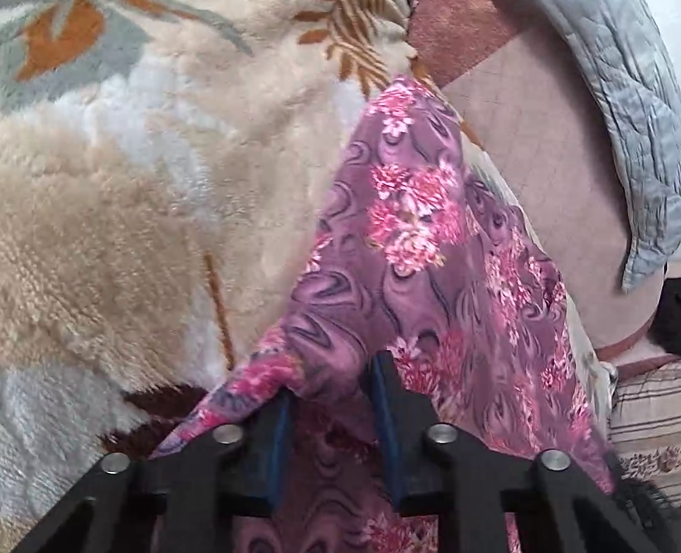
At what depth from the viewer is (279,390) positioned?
9.7cm

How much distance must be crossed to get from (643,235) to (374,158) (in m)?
0.491

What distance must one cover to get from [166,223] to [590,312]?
26.99 inches

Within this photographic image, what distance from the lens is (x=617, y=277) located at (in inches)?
19.68

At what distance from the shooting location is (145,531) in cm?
5.7

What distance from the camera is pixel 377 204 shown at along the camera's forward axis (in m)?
0.148

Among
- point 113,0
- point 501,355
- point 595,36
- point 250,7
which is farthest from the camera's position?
point 595,36

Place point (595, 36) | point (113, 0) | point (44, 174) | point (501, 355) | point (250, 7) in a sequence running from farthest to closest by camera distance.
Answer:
point (595, 36) > point (501, 355) > point (250, 7) > point (113, 0) > point (44, 174)

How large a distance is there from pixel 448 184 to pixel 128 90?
0.141 meters

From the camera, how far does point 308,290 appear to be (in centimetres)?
11.9

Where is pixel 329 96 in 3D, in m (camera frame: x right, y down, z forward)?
(-0.005, -0.084, 0.162)

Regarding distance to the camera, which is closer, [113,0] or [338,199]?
[113,0]

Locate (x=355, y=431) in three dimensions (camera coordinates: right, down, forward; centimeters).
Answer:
(0.5, 5.4, 12.3)

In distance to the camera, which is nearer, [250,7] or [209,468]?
[209,468]

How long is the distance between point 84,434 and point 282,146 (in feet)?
0.370

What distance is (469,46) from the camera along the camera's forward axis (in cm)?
33.3

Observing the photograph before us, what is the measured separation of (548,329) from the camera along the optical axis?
282mm

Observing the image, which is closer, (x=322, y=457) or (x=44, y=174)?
(x=44, y=174)

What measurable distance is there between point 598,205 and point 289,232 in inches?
19.09

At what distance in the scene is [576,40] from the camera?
26.1 centimetres

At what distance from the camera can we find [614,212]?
0.426 metres

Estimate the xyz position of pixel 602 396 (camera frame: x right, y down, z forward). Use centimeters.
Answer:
(51.7, 24.0, 58.3)

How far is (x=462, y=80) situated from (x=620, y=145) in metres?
0.198
